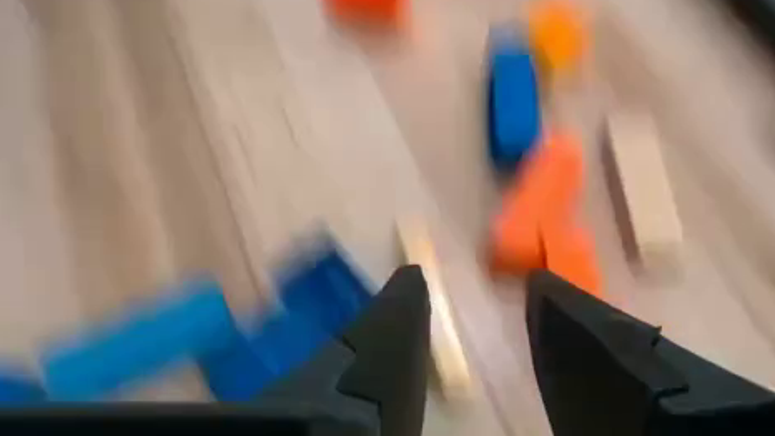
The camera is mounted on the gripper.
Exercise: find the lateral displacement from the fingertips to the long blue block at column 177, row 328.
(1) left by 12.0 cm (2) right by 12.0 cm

1

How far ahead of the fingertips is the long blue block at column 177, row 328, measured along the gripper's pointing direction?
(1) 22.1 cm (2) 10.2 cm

2

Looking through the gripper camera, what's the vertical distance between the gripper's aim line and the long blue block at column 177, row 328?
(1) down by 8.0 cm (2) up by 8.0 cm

1

